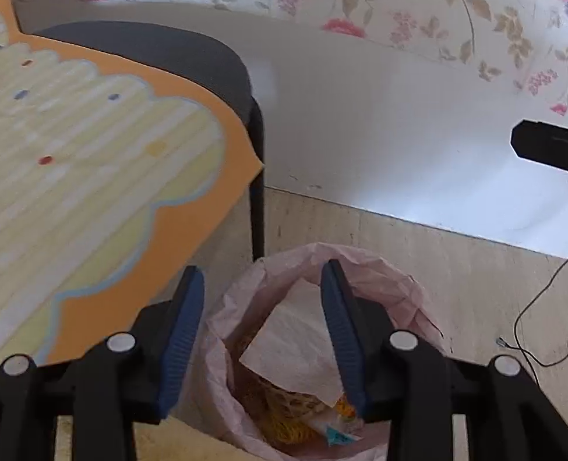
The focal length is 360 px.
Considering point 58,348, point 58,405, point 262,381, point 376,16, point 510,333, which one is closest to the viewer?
point 58,405

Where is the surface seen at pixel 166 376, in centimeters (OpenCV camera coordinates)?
(-2.6, 3.4, 7.5)

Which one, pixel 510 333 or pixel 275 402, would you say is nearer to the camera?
pixel 275 402

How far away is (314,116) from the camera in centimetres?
68.4

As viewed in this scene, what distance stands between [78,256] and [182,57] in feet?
0.683

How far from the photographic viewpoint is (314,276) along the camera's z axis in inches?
17.27

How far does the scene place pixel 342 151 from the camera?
739mm

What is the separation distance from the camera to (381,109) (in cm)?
64.6

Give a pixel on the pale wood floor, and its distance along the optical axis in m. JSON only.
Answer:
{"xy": [466, 262], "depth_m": 0.823}

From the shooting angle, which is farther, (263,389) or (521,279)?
(521,279)

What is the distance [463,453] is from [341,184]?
661mm

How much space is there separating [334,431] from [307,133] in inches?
21.93

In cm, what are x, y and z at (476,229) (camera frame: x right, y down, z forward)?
(50.7, 0.8, 85.3)

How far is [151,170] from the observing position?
0.206 meters

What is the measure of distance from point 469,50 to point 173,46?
50.7 centimetres

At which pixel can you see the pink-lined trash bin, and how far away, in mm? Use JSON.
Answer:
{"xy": [309, 355], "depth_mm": 429}

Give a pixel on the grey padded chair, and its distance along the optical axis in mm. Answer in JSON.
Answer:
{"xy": [158, 52], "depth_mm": 286}

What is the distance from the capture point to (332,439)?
38.2 centimetres

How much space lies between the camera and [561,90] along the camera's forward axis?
517mm

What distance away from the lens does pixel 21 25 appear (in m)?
0.568
